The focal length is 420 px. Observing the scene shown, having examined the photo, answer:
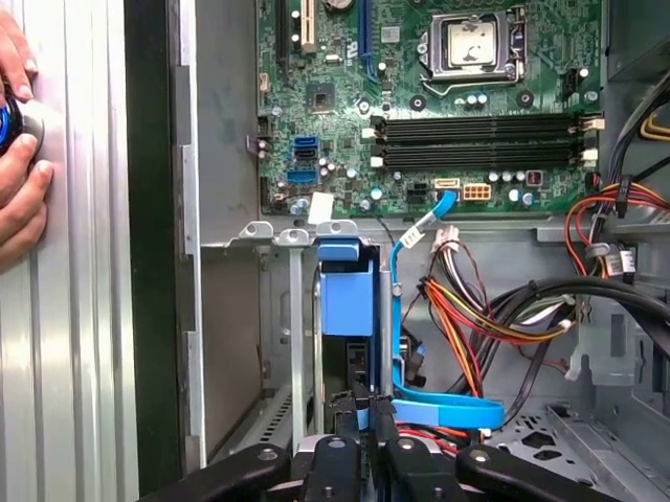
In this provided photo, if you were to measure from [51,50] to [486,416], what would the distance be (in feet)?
1.449

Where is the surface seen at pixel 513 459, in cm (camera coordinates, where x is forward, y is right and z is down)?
(10.5, 4.6, 5.2)

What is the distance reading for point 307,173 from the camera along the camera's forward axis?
0.314 meters

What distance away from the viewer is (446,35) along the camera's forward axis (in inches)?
11.70

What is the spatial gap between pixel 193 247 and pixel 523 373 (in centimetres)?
26.5

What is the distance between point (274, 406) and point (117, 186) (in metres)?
0.232

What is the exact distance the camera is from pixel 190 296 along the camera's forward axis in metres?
0.174

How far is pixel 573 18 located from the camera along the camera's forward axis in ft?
0.949

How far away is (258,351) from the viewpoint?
0.325 meters

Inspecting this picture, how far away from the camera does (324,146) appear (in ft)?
1.024

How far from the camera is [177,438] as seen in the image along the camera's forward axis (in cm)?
16.8

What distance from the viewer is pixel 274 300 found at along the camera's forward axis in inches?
13.28

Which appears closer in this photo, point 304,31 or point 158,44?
point 158,44

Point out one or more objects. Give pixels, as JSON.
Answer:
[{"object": "thin blue data cable", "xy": [445, 409]}]

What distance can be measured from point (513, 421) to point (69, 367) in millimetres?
375

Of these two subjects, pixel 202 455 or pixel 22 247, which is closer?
pixel 202 455

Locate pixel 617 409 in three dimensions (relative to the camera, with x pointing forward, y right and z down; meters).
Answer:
(0.277, 0.191, 0.104)

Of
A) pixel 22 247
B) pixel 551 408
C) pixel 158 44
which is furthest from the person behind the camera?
pixel 22 247
